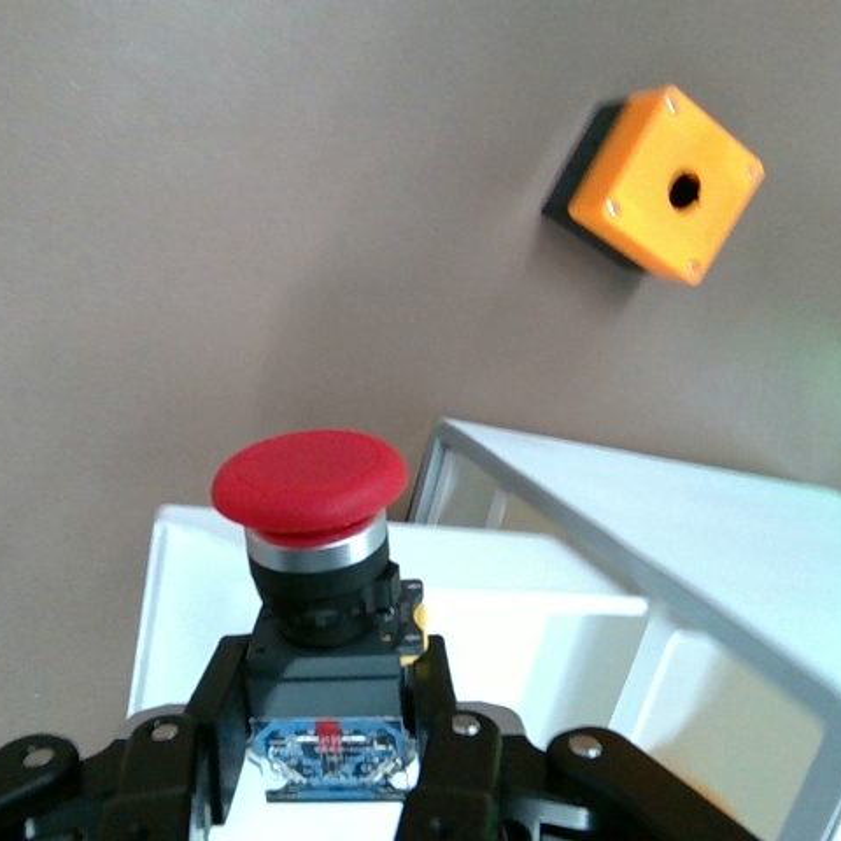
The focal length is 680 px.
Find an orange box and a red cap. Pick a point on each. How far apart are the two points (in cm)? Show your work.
Orange box: pixel (670, 184), depth ≈ 36.3 cm
Red cap: pixel (310, 489), depth ≈ 13.4 cm
Offset in the image plane ≈ 22.2 cm
Depth offset = 36.3 - 13.4 = 22.9 cm
Total distance = sqrt(offset in the image plane^2 + depth offset^2) = sqrt(22.2^2 + 22.9^2) = 31.9 cm
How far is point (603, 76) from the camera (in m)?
0.39
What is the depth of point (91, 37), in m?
0.32
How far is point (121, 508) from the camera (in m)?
0.39
